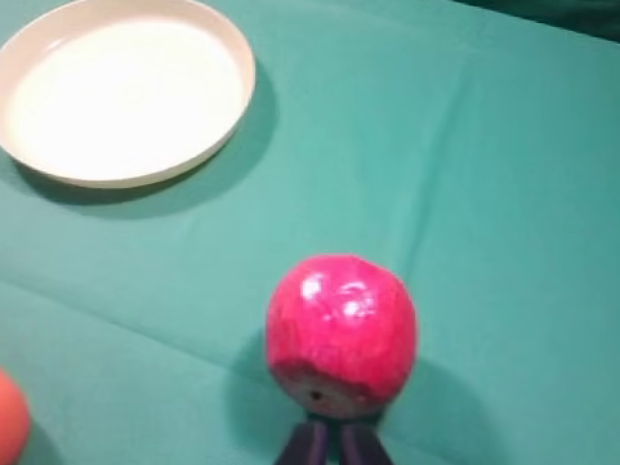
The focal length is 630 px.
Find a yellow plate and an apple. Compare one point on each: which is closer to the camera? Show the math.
Yellow plate: at (117, 86), depth ≈ 45.6 cm
Apple: at (340, 332), depth ≈ 28.1 cm
Depths: 28.1 < 45.6
Closer: apple
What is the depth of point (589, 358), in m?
0.35
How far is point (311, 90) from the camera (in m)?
0.46
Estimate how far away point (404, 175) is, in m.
0.42
